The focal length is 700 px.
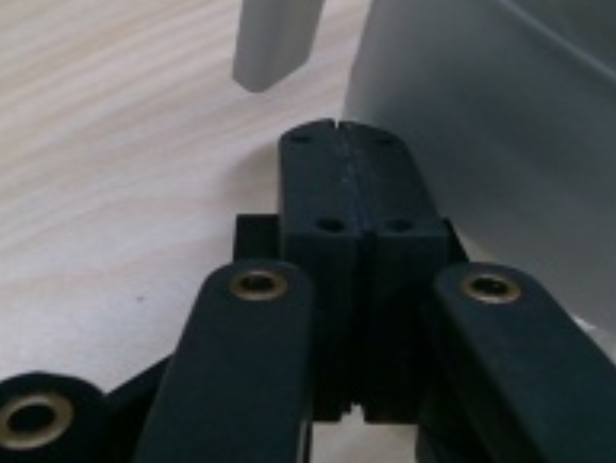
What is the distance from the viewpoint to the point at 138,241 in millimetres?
167

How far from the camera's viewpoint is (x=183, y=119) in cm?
18.8

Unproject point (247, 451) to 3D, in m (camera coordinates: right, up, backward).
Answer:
(-0.005, -0.017, -0.055)

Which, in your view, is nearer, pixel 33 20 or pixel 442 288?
pixel 442 288

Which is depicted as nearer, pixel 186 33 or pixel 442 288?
pixel 442 288

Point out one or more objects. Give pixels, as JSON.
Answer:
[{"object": "container wall", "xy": [601, 183]}]

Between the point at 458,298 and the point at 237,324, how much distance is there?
0.94 inches

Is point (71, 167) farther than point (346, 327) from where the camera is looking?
Yes

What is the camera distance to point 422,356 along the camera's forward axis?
0.084 metres

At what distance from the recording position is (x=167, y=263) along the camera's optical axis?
165mm

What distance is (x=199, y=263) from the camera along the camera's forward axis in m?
0.166

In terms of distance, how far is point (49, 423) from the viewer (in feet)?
0.204

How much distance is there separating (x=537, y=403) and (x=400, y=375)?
2.7 cm

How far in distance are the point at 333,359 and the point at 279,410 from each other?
2.7 centimetres

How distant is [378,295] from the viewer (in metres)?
0.084

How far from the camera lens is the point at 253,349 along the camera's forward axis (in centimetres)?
6.6

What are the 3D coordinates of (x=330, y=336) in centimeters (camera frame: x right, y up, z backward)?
(0.3, -1.3, -8.6)
